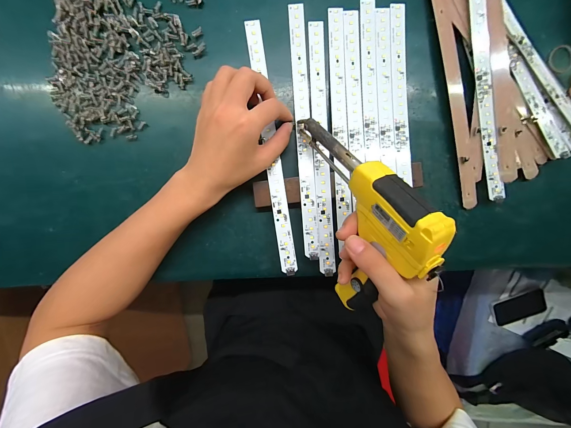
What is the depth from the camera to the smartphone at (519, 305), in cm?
68.7
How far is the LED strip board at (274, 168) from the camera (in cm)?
28.0
